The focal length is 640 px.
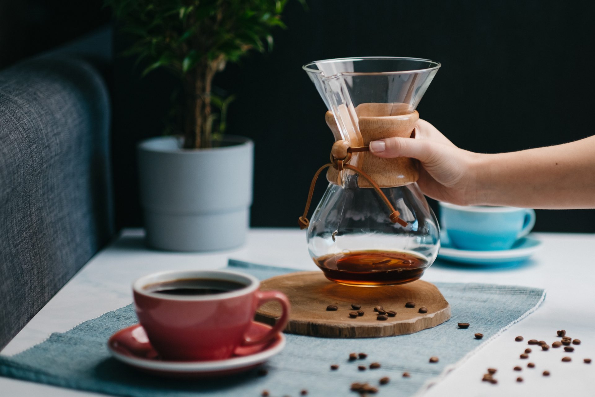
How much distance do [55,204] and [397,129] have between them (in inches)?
21.3

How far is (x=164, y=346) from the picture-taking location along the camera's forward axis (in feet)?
2.04

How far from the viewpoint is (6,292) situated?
2.52ft

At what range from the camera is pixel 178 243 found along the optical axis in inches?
48.7

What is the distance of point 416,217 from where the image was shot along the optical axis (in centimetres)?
84

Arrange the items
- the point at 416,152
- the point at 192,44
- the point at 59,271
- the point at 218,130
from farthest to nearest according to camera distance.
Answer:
the point at 218,130 > the point at 192,44 > the point at 59,271 > the point at 416,152

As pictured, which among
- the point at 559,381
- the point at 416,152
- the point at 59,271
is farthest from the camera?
the point at 59,271

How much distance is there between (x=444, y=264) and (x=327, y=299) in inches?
15.8

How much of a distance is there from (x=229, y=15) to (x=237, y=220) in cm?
39

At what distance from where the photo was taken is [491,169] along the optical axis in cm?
90

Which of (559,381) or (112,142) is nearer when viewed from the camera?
(559,381)

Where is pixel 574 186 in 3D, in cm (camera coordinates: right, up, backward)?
(38, 2, -87)

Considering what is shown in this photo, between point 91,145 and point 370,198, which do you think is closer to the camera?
point 370,198

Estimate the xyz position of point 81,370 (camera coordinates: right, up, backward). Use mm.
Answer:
(-222, -176, -656)

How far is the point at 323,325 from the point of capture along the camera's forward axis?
757 mm

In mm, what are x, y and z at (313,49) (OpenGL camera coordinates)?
(35, 328, -1417)

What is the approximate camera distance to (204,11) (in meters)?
1.11

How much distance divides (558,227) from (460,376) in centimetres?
91

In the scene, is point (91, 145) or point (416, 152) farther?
point (91, 145)

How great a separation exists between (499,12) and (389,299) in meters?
0.81

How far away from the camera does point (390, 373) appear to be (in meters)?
0.66

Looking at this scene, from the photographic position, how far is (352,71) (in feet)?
2.85

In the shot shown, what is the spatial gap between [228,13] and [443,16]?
1.61 ft
